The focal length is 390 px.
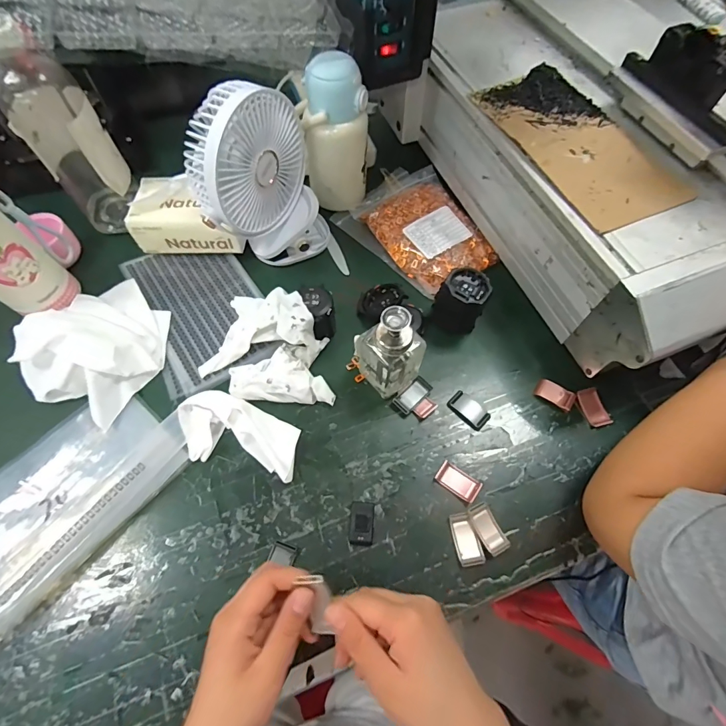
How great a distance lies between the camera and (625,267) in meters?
0.360

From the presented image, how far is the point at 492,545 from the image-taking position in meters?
0.377

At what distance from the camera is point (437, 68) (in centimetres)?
51.3

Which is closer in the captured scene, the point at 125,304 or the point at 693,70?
the point at 693,70

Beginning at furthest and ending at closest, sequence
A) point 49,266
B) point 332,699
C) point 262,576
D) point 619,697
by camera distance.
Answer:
point 619,697
point 332,699
point 49,266
point 262,576

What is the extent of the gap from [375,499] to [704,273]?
0.372 metres

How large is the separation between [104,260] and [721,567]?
0.701 m

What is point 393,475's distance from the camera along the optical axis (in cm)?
41.3

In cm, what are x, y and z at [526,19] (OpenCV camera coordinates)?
(23.0, -48.2, 54.8)

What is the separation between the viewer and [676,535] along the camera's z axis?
10.93 inches

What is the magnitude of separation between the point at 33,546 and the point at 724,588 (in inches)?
22.19

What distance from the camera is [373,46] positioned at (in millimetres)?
457

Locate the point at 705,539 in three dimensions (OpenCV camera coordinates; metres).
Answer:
(0.233, 0.120, 0.266)

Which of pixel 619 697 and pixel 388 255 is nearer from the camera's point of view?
pixel 388 255

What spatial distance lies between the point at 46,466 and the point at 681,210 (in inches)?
27.27

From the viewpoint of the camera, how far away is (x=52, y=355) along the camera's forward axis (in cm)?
42.5

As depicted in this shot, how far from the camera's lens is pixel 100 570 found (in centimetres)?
37.3

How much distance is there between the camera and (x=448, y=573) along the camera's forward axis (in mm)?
371

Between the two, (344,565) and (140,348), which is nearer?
(344,565)

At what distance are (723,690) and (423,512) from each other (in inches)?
14.08

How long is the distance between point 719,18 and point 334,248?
0.622m

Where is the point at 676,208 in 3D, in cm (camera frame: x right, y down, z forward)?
(31.2, -15.4, 38.9)

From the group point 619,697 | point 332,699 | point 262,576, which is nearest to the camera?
point 262,576
